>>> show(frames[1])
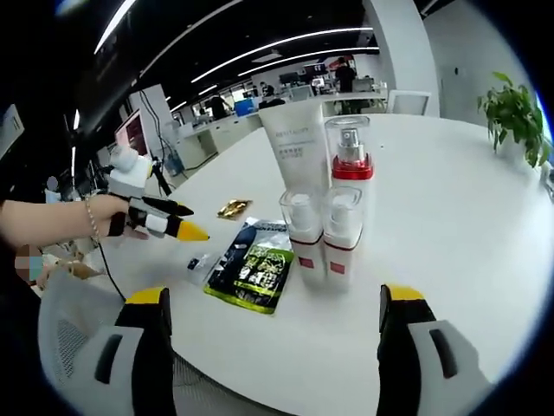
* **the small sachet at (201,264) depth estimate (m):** 0.285
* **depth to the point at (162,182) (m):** 0.790
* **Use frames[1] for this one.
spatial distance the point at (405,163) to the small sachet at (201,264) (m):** 0.499
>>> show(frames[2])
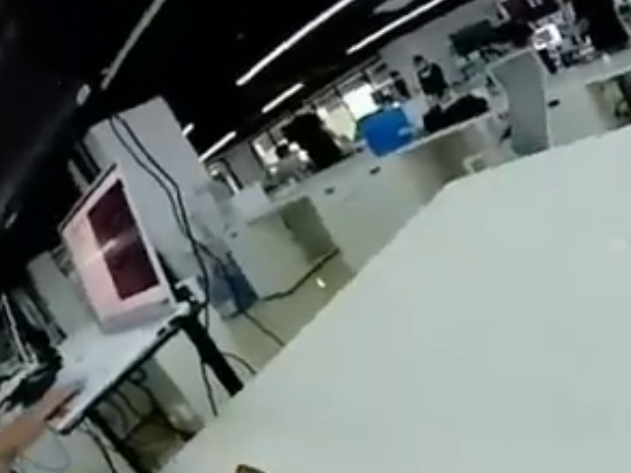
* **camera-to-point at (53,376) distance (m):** 0.716
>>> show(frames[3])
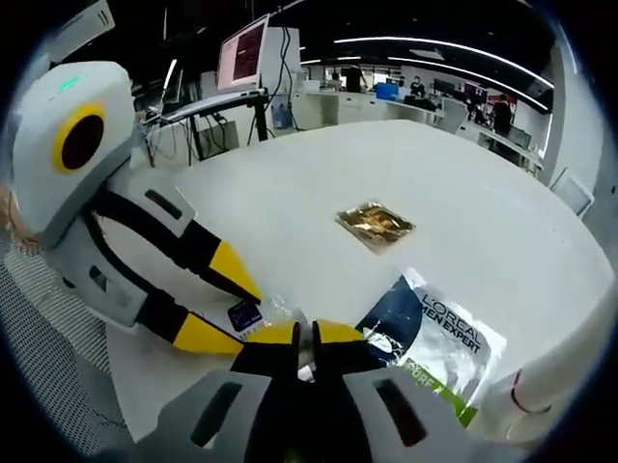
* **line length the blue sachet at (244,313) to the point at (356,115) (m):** 2.746
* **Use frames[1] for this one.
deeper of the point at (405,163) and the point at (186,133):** point at (186,133)
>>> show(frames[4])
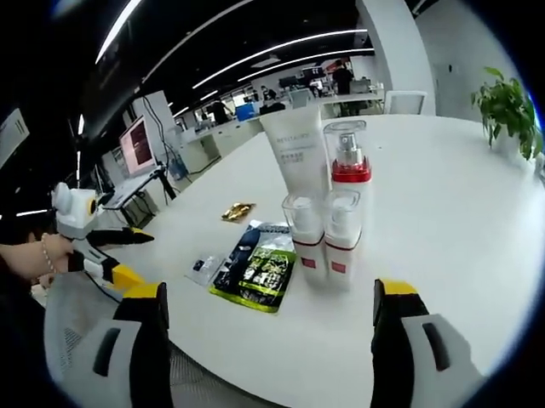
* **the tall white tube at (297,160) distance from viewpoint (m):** 0.175
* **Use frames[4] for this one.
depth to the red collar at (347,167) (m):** 0.147
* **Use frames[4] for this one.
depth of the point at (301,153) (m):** 0.169
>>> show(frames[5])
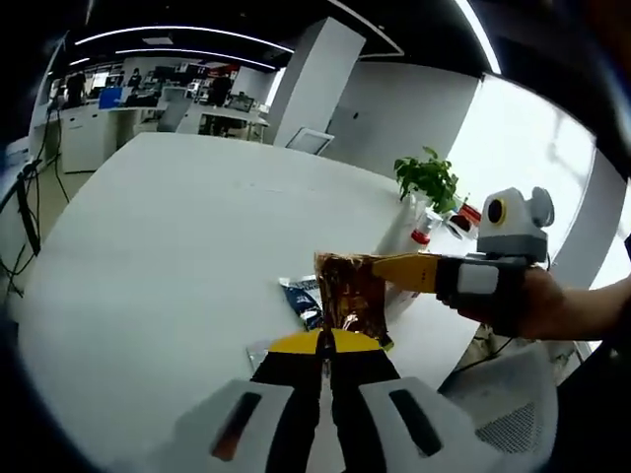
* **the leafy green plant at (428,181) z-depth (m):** 0.883
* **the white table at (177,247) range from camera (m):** 0.266
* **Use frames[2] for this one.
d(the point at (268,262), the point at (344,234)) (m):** 1.021
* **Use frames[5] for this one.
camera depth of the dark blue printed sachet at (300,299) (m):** 0.280
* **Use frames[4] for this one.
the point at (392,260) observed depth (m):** 0.186
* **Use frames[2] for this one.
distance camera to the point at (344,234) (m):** 3.037
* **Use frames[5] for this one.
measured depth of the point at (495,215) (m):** 0.147
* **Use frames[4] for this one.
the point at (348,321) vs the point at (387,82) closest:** point at (348,321)
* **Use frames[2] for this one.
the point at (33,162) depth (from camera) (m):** 0.585
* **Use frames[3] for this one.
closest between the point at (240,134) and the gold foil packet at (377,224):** gold foil packet at (377,224)
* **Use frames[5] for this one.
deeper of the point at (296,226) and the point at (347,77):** point at (347,77)
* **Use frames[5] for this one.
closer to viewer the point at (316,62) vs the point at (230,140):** point at (230,140)
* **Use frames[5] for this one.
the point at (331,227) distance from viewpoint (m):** 0.497
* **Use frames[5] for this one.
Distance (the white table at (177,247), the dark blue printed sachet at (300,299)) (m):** 0.205
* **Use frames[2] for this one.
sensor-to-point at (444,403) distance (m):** 0.356
